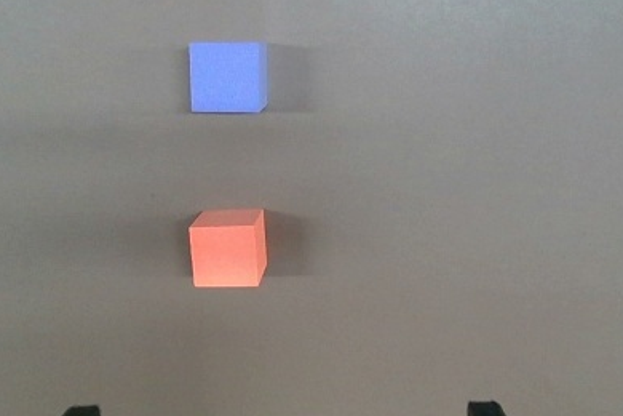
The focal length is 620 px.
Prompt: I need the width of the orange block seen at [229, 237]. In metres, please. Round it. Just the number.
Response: 0.07

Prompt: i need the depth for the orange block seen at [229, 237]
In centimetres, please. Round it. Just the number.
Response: 58

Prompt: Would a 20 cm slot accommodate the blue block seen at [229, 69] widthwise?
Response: Yes.

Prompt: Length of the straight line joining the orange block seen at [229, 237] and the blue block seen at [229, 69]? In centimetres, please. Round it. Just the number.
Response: 15

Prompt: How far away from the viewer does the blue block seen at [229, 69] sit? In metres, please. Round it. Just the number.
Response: 0.53

